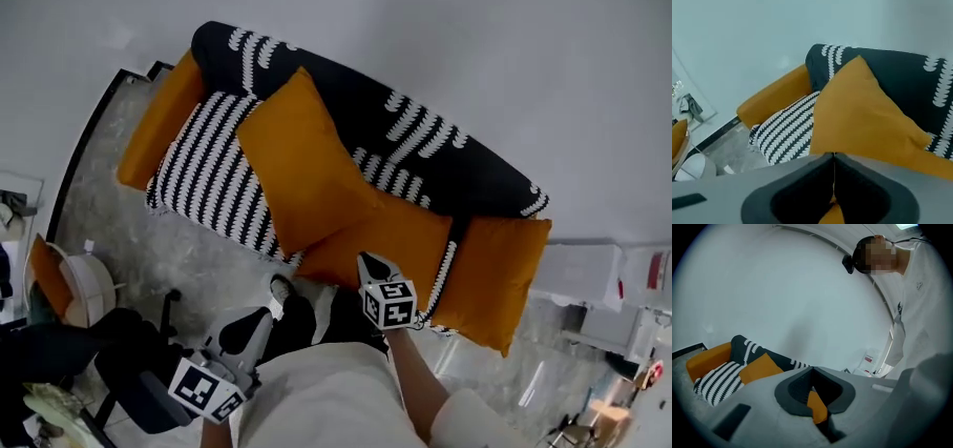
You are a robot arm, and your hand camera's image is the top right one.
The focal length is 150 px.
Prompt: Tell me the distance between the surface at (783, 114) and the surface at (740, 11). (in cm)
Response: 117 cm

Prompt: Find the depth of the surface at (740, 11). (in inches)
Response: 47 in

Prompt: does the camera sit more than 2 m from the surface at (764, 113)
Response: no

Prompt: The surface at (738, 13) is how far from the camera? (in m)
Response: 1.20 m

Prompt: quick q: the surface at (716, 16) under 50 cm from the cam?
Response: no

